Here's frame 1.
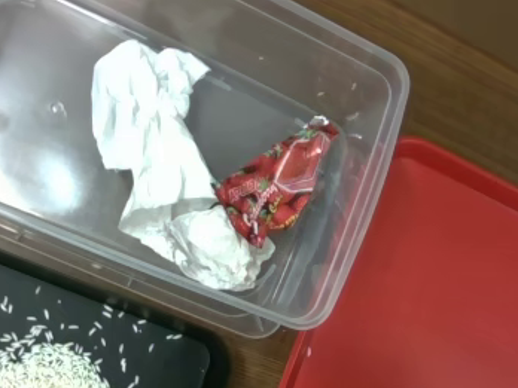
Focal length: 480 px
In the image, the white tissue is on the left.
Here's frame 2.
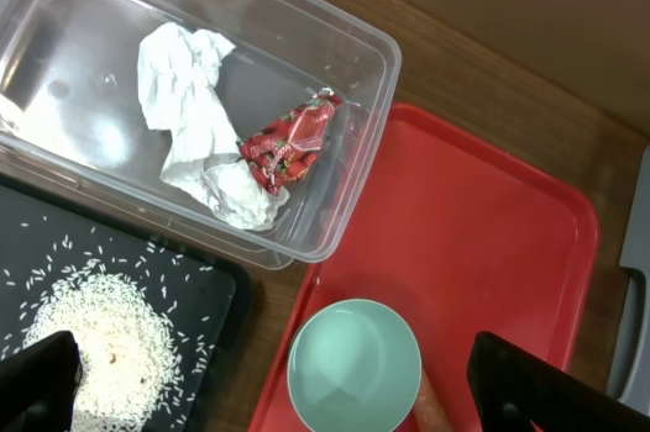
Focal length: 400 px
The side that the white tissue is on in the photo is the left.
